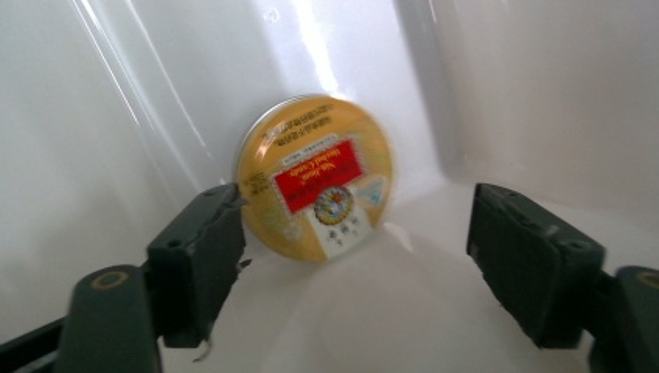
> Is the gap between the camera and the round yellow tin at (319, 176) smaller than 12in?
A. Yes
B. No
A
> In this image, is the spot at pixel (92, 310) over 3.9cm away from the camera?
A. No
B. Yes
B
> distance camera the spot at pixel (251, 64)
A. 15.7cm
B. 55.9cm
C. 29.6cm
A
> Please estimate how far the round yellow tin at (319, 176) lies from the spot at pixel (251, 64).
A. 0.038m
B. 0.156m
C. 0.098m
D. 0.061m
D
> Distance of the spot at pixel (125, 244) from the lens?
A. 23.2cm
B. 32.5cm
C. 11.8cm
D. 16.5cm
D
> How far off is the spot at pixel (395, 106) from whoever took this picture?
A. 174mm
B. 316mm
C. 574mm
A
